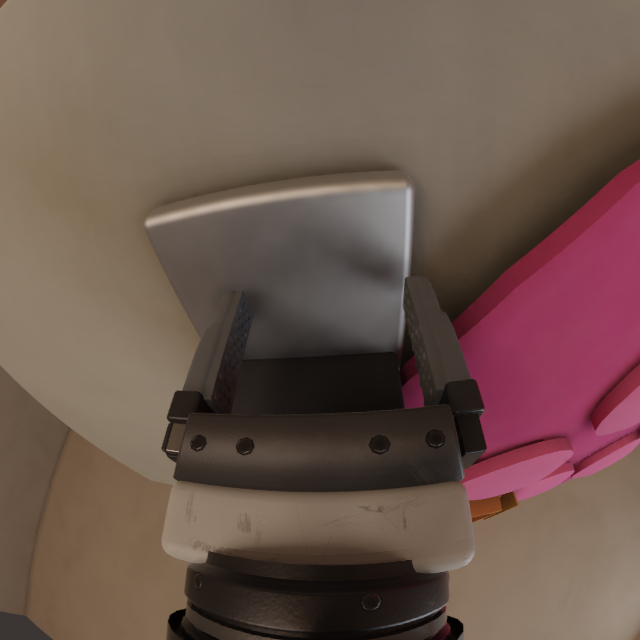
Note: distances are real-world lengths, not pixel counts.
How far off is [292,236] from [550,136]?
131 mm

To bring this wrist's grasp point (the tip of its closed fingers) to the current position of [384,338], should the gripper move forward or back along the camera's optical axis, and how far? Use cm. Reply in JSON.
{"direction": "forward", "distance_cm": 3.1}

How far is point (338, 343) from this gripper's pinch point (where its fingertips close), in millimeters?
43

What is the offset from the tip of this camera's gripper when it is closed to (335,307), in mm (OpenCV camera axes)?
(6, 4, 16)

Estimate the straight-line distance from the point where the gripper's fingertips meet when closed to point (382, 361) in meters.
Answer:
0.057

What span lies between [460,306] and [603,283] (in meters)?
0.087

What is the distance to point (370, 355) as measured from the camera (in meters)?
0.166

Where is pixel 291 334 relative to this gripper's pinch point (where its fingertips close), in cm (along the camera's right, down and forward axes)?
(-1.7, 1.8, 3.1)

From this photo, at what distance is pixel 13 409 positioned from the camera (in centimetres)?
135.0

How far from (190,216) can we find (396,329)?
0.115 m

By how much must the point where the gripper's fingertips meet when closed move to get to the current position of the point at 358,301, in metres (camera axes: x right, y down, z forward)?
(0.017, 0.001, 0.013)

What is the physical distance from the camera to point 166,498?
1531mm

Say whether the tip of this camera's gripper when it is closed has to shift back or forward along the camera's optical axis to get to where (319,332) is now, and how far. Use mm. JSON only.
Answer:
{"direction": "forward", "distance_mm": 29}

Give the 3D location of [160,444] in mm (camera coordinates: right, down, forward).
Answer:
(-232, 181, 367)

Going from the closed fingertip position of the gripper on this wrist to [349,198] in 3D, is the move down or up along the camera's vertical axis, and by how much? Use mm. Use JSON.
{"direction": "up", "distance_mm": 36}

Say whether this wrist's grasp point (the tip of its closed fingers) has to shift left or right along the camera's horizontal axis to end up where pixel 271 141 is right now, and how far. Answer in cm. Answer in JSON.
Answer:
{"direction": "left", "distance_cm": 2.2}

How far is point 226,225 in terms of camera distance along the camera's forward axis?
115 mm

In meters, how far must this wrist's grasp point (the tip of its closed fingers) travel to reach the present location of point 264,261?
0.031

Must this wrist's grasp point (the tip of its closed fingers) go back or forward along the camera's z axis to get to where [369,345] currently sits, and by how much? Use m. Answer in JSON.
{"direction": "forward", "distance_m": 0.035}

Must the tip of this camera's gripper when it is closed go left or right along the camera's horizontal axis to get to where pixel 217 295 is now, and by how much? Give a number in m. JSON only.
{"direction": "left", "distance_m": 0.053}
